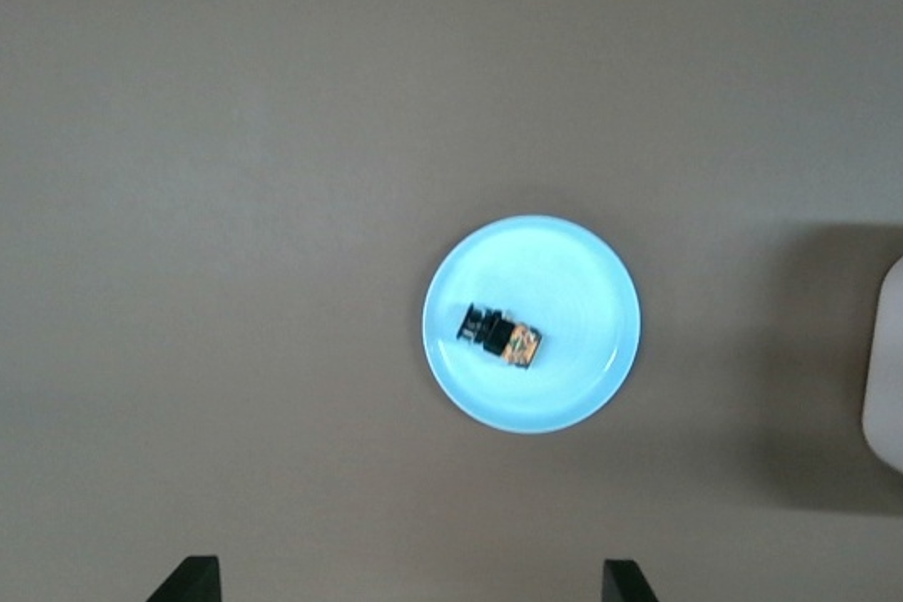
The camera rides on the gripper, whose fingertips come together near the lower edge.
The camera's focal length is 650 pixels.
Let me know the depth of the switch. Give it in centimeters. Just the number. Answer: 54.3
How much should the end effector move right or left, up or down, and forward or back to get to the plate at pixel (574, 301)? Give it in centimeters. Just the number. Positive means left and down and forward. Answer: -11.6, -6.9, +40.9
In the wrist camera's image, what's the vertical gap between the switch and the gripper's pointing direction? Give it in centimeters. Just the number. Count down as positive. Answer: -4.1
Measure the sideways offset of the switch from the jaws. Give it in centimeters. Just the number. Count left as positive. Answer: -5.0
